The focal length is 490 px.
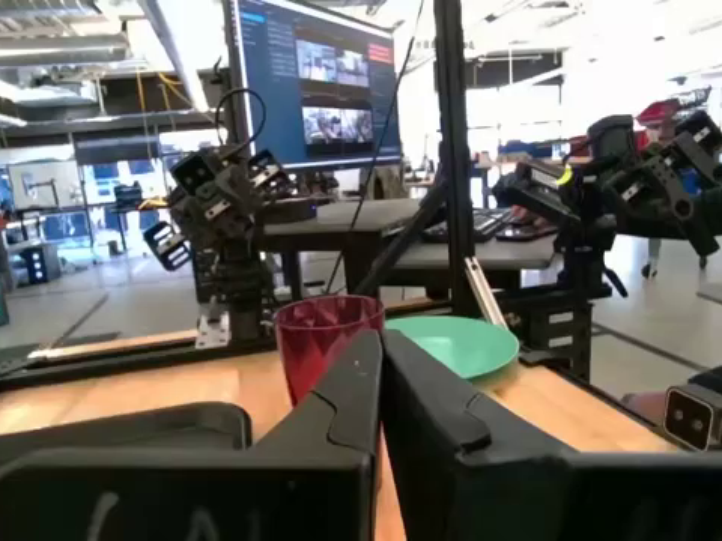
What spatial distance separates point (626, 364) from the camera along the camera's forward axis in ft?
8.273

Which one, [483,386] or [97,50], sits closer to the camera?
[483,386]

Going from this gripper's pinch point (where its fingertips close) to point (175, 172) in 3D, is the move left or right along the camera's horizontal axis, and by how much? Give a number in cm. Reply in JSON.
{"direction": "left", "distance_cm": 22.8}

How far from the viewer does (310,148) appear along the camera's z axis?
1.234 m

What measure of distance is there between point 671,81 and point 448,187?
5.708 meters

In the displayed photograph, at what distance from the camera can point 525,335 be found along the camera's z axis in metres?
0.862

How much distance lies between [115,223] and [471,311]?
5.865 metres

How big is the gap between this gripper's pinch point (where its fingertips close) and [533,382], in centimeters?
52.0

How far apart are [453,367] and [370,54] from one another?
1.102 meters

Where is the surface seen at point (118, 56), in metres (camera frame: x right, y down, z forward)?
(-2.557, -2.256, 4.961)

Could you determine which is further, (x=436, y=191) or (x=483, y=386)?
(x=436, y=191)

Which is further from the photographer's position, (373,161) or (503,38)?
(503,38)

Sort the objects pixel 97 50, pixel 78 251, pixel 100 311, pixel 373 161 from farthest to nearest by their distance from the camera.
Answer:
pixel 78 251
pixel 97 50
pixel 100 311
pixel 373 161

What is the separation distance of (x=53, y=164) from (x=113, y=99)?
1.002 meters

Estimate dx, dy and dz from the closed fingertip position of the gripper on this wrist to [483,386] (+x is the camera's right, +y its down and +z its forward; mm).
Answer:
(138, 116, 464)

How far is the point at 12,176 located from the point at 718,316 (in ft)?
21.266

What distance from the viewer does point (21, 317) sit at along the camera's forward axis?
4239mm

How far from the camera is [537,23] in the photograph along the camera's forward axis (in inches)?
203.46

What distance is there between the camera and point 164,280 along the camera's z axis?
16.911 ft

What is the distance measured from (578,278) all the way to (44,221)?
6014 mm

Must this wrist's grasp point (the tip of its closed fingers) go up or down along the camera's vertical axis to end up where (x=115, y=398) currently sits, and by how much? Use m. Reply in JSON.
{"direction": "down", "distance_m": 0.146}

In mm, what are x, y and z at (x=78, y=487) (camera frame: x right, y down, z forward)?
(-20, 16, 33)

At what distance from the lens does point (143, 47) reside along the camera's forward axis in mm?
5137

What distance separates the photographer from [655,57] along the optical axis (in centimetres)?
519.9

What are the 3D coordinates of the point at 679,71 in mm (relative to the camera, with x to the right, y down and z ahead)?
(3270, -2053, 5194)

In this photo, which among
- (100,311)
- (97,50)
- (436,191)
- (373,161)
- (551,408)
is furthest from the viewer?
(97,50)

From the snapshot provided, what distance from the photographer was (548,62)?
533.9cm
